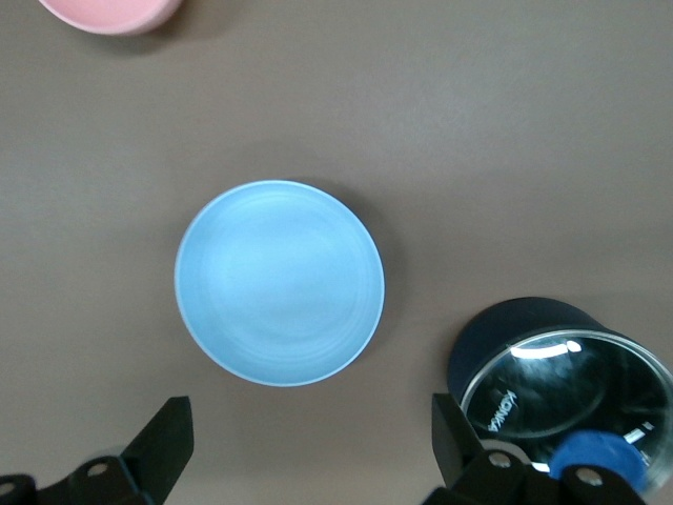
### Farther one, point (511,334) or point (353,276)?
Point (353,276).

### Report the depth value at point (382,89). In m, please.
0.359 m.

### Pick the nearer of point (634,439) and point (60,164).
Point (634,439).

